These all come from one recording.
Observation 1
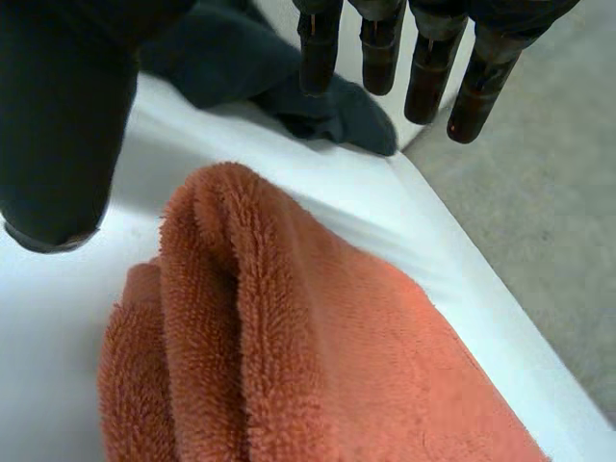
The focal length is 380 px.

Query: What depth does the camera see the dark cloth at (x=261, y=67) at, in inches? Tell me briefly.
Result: Approximately 13.9 inches.
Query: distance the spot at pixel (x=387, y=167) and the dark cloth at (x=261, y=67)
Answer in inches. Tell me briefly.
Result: Somewhere around 14.3 inches.
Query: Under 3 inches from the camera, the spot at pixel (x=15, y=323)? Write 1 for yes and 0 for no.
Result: 0
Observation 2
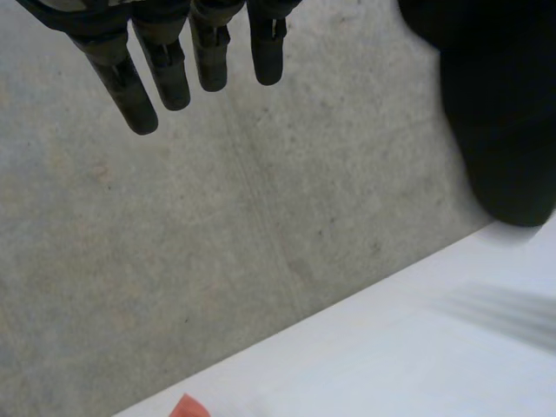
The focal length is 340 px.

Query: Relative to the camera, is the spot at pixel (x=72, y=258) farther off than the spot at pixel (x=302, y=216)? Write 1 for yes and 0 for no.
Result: 0
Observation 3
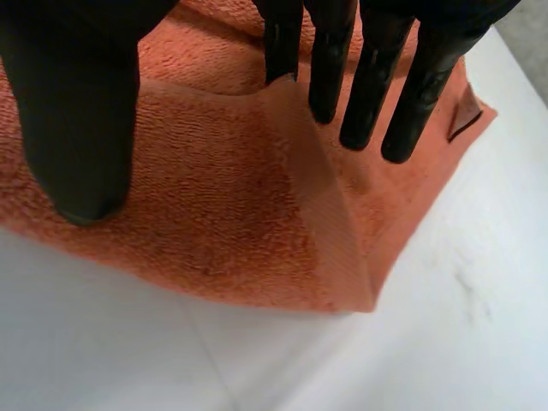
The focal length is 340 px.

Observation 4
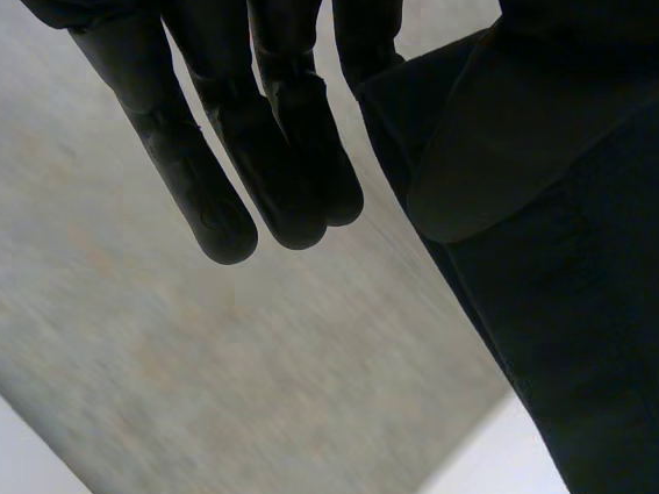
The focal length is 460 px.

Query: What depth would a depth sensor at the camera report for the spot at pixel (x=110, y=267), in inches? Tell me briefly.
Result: 27.0 inches or so.
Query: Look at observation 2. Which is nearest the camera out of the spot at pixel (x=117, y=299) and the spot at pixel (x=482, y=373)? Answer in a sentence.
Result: That's the spot at pixel (x=482, y=373).
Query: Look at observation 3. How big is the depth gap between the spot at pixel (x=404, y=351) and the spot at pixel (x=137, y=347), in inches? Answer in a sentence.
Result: The spot at pixel (x=404, y=351) is farther by 2.2 inches.
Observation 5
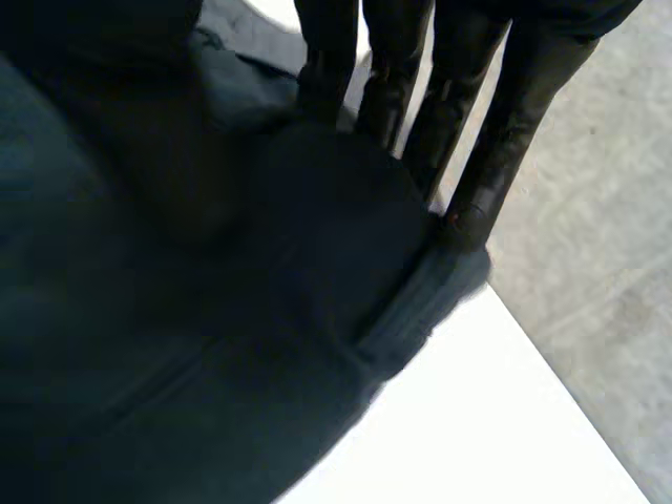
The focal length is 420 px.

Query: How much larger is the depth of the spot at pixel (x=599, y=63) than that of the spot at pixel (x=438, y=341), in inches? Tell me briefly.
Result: 7.7 inches farther.
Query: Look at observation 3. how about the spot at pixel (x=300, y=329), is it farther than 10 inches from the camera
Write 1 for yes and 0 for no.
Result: 0
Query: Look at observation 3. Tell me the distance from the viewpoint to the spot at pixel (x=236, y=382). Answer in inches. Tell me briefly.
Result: Looks like 4.7 inches.
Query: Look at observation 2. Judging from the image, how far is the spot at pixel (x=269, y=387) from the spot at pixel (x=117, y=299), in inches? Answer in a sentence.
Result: It comes to 12.0 inches.
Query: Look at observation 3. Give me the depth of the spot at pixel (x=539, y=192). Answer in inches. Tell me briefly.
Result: 12.7 inches from the camera.
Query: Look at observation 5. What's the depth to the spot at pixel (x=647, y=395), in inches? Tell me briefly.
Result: Depth: 16.4 inches.
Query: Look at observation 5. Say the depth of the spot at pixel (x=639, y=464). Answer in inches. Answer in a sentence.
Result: It's 16.2 inches away.
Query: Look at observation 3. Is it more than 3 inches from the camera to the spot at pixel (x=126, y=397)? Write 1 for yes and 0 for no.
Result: 1
